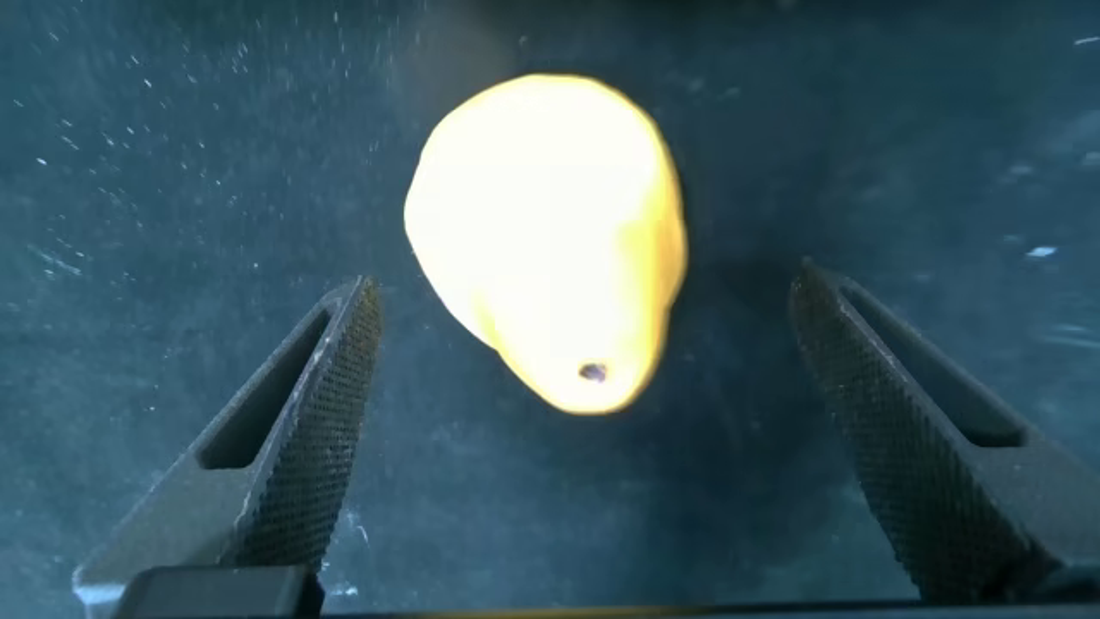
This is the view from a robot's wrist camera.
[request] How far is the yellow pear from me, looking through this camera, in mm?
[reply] 108 millimetres
